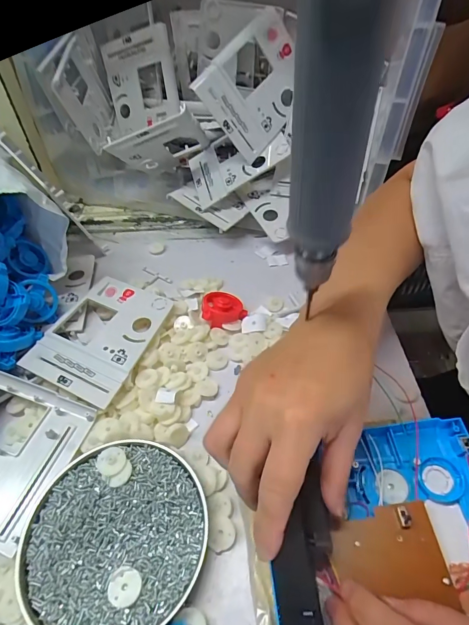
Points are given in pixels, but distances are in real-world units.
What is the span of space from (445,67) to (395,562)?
731 mm

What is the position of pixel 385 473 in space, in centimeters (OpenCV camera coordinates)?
(11.4, 12.1, 27.8)

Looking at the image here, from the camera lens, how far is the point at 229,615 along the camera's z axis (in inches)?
10.20

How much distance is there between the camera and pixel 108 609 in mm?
252

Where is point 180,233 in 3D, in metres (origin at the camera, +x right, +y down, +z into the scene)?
(-0.084, -0.122, 0.569)

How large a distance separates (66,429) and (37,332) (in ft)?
0.405

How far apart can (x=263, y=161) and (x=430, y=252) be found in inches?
11.11

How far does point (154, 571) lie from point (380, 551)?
0.160m

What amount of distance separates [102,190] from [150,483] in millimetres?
480

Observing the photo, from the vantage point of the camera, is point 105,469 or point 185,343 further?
point 185,343

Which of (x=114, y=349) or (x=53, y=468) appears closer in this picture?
(x=53, y=468)

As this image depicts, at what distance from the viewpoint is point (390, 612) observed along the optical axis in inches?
7.65

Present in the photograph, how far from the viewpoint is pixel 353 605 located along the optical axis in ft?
0.682

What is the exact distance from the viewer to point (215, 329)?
426 millimetres

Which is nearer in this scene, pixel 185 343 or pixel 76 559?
pixel 76 559

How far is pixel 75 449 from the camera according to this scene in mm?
328

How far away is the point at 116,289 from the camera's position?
1.452 ft

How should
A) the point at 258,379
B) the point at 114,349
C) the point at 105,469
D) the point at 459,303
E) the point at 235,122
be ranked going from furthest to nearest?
the point at 235,122
the point at 114,349
the point at 459,303
the point at 105,469
the point at 258,379

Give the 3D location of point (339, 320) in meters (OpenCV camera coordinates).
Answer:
(0.069, 0.005, 0.241)

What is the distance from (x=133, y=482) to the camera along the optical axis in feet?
0.981

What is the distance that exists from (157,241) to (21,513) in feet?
1.247

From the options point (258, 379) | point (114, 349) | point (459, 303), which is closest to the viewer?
point (258, 379)

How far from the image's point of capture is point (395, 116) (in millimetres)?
420
